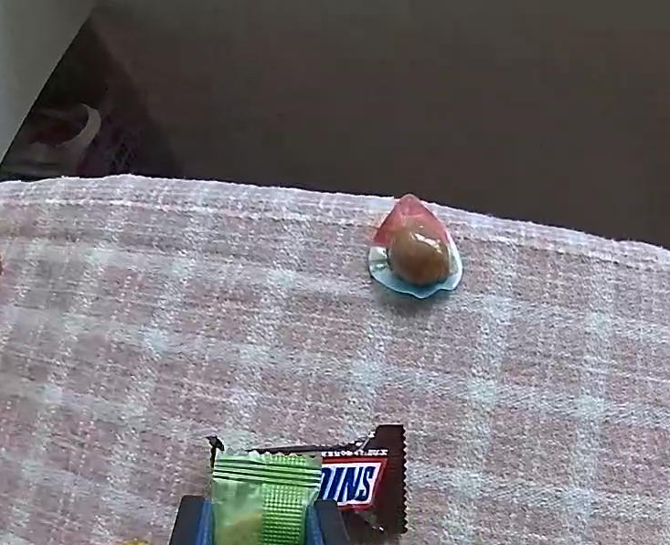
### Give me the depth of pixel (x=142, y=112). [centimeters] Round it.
about 83 centimeters

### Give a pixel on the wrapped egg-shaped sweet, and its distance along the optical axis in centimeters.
(x=418, y=250), 24 centimeters

